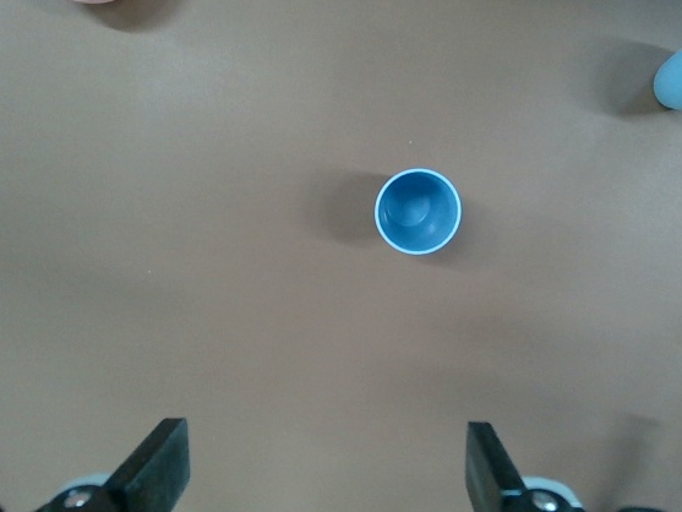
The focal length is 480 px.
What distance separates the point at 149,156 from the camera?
53.9 centimetres

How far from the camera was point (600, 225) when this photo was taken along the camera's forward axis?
524 mm

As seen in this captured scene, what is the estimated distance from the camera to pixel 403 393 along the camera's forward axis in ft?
1.879

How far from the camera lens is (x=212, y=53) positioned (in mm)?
516

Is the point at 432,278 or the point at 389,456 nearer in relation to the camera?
the point at 432,278

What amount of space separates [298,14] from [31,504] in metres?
0.694

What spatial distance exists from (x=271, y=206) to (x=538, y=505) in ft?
1.545

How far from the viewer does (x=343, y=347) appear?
0.566m

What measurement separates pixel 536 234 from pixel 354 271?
213mm

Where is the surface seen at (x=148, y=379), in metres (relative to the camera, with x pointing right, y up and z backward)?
(-0.235, -0.151, -0.588)

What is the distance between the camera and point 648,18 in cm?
48.3

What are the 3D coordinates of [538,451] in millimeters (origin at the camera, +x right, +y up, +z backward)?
(247, -245, -577)

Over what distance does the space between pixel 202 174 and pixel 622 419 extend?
1.910 ft

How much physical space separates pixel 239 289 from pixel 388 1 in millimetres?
356

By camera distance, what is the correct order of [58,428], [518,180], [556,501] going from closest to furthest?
[556,501] → [518,180] → [58,428]

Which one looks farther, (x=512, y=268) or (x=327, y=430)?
(x=327, y=430)

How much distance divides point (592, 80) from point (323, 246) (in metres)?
0.345

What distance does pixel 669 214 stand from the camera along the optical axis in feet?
1.695

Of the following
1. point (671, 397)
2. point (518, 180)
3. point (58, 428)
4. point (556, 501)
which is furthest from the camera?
point (58, 428)

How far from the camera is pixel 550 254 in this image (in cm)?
53.3

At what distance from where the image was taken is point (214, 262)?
21.92 inches

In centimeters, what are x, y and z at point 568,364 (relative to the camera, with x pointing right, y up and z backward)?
(27.4, -13.1, -55.4)
